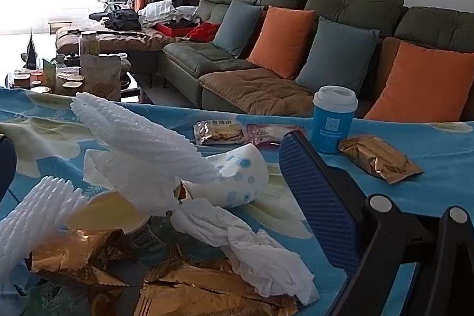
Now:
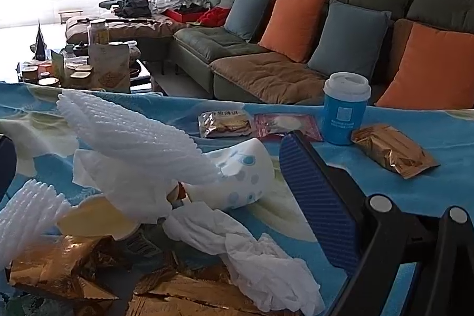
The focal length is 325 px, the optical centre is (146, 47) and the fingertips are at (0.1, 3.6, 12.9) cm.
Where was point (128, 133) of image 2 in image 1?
[142, 132]
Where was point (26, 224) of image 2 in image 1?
[46, 215]
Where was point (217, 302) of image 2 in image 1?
[222, 289]
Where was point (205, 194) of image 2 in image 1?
[206, 192]
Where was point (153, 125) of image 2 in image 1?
[159, 128]
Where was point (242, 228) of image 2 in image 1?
[241, 222]
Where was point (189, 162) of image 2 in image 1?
[192, 161]
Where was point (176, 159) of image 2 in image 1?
[181, 157]
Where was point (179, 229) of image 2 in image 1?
[185, 222]
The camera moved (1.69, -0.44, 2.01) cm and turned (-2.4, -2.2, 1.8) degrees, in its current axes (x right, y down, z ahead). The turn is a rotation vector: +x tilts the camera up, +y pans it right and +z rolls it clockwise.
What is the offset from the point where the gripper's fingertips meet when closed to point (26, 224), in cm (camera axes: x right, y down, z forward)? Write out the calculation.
Match in image 1: (46, 215)
Lens distortion: too large to triangulate
Estimated depth: about 16.4 cm
Right of the camera: about -7.2 cm
Down from the camera: about 10.6 cm
Offset = (right, down, depth) - fingertips = (-7.2, 10.6, 16.4) - (0.1, 3.6, 12.9) = (-7.3, 7.0, 3.5) cm
If I closed now, would that point be between the fingertips? no
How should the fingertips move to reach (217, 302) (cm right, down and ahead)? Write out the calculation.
Match in image 1: (222, 289)
Lens distortion: too large to triangulate
Estimated depth: about 14.1 cm
Right of the camera: about 4.1 cm
Down from the camera: about 14.7 cm
Offset = (right, down, depth) - fingertips = (4.1, 14.7, 14.1) - (0.1, 3.6, 12.9) = (4.0, 11.1, 1.2) cm
If I closed now, would that point be between the fingertips? no
